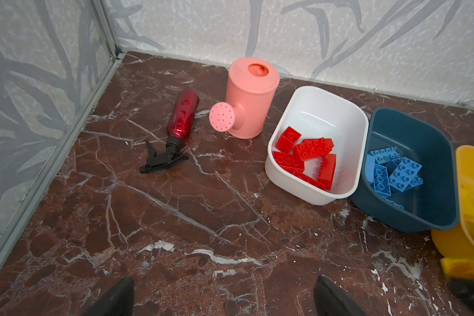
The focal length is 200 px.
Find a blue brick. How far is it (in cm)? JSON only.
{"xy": [406, 171], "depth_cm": 39.6}
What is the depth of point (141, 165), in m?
0.385
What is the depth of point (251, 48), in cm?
55.3
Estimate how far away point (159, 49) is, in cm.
57.9
